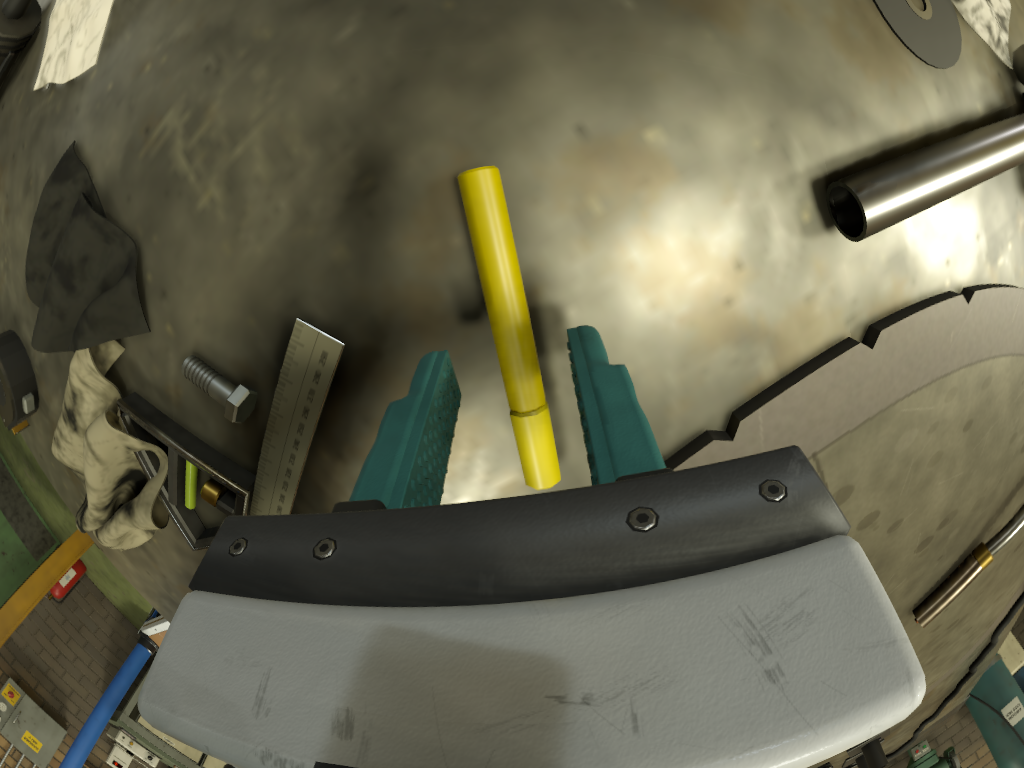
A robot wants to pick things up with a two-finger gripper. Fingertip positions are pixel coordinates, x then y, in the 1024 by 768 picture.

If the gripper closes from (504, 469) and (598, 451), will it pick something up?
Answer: No

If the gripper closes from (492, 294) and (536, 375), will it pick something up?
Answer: No

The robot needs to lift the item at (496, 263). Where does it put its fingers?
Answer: [[469, 344], [561, 327]]

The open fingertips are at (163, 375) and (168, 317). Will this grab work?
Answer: No

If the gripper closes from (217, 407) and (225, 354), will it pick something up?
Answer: Yes

